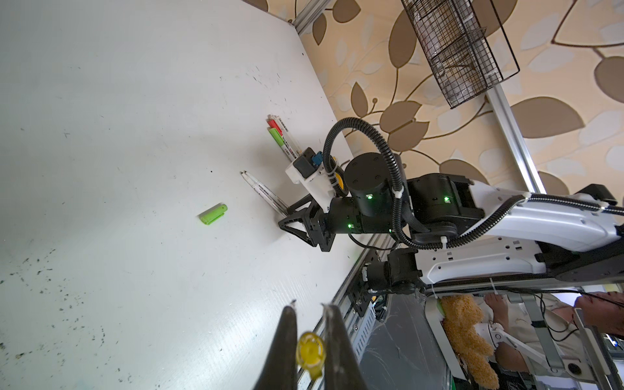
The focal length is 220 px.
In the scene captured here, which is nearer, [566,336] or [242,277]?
[242,277]

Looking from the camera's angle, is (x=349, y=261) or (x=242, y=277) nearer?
(x=242, y=277)

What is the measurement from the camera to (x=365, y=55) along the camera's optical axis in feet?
2.375

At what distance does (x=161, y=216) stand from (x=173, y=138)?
0.113m

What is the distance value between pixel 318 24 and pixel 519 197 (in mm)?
798

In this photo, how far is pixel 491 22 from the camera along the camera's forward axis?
535 millimetres

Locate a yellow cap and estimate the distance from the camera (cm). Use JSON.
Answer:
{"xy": [309, 351], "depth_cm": 8.6}

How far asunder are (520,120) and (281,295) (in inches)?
28.05

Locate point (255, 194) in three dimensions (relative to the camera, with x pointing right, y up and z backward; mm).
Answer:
(-102, 0, -397)

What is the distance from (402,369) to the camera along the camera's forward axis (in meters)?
0.566

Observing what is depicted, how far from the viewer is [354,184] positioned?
26.3 cm

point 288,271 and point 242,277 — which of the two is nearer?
point 242,277

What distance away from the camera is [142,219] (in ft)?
0.857

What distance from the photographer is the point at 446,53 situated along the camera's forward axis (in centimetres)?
53.2

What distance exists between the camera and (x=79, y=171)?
0.233 metres

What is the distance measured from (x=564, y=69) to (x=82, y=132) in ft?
2.973

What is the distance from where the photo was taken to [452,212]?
272 millimetres

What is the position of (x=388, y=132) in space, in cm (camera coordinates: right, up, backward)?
(26.5, 20.0, -75.0)
